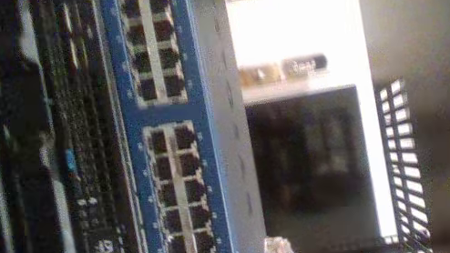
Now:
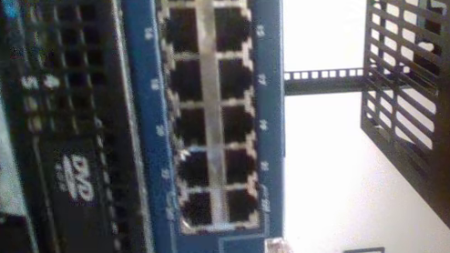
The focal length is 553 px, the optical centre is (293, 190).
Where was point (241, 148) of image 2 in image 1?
[204, 231]
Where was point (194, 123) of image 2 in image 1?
[174, 218]
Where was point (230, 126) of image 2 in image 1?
[195, 218]
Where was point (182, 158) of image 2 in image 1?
[169, 241]
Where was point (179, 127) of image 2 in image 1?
[166, 222]
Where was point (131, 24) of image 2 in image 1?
[135, 168]
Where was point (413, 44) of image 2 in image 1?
[406, 191]
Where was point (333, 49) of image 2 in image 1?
hidden
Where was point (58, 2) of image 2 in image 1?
[95, 159]
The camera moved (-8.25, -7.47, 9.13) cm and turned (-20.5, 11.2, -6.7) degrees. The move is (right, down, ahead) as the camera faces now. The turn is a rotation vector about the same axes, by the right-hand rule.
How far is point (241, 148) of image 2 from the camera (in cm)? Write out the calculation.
Match in image 1: (204, 231)
Lens distortion: small
Without the rotation = (204, 231) rotated by (20.5, -11.2, 6.7) degrees = (88, 6)
Parallax in x = 88 - 241 = -153 px
Pixels from centre = 88 - 293 = -205 px
Depth = (focal length × move right - pixels from centre × move ahead) / parallax = (553 × (-8.25) - (-205) × 9.13) / (-153) = (-4562.25 - (-1871.65)) / (-153) = -2690.6 / (-153) = 17.6 cm
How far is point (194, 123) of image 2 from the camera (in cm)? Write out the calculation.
Match in image 1: (174, 218)
Lens distortion: small
Without the rotation = (174, 218) rotated by (20.5, -11.2, 6.7) degrees = (53, -14)
Parallax in x = 53 - 194 = -141 px
Pixels from centre = 53 - 293 = -240 px
Depth = (focal length × move right - pixels from centre × move ahead) / parallax = (553 × (-8.25) - (-240) × 9.13) / (-141) = (-4562.25 - (-2191.2)) / (-141) = -2371.05 / (-141) = 16.8 cm
